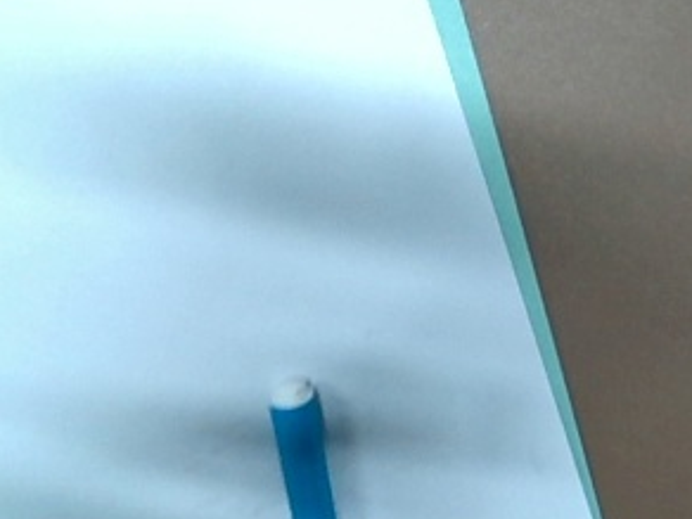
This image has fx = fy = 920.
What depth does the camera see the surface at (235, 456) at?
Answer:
Around 0.319m.
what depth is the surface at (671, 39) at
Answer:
Around 0.292m.
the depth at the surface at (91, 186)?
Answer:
Around 0.301m.
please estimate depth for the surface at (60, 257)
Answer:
Around 0.306m.
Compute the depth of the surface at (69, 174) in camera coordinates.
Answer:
Around 0.300m.
